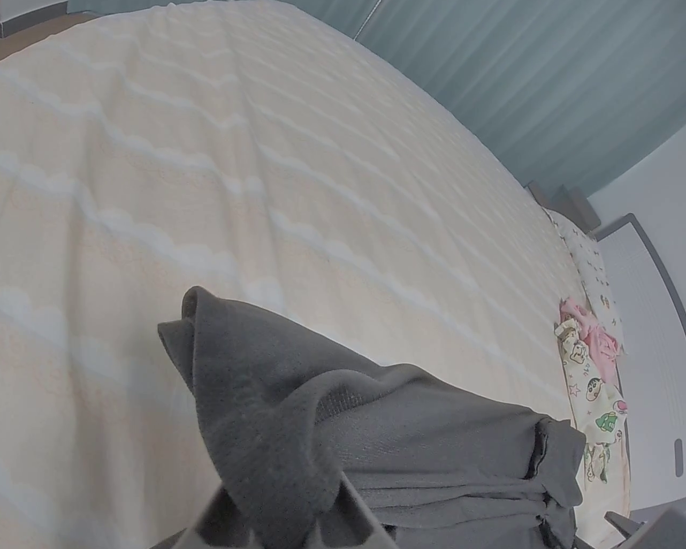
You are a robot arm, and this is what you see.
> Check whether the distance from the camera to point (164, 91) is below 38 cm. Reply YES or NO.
YES
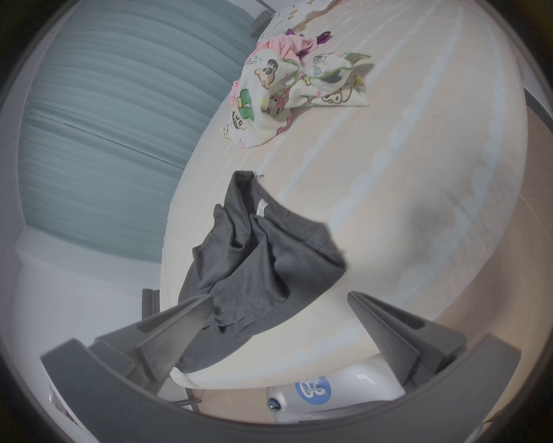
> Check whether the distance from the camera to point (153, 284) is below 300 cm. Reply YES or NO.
YES
